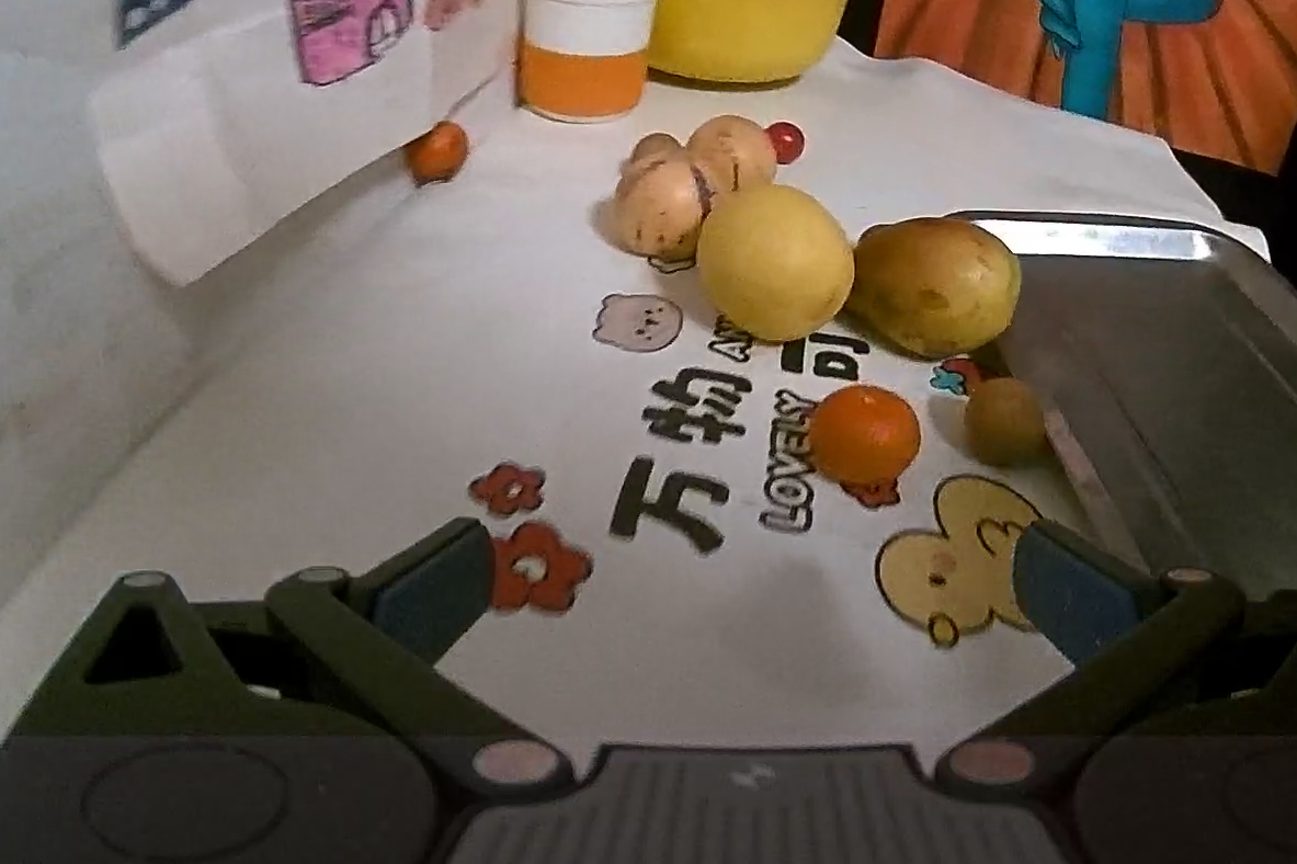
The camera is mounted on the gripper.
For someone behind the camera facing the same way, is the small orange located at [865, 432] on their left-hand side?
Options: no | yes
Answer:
no
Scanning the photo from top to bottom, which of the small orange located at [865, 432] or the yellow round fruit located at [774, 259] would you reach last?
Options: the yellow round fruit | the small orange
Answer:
the small orange
